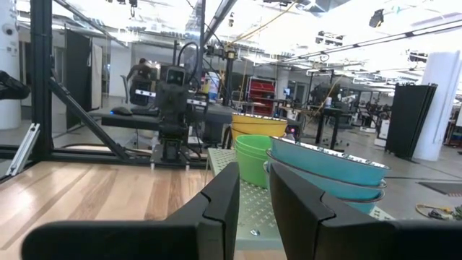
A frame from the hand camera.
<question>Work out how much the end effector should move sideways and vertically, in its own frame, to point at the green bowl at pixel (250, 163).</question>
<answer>1.7 cm to the right, 10.5 cm down.</answer>
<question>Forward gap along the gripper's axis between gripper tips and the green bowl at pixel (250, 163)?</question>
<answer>20.3 cm.</answer>
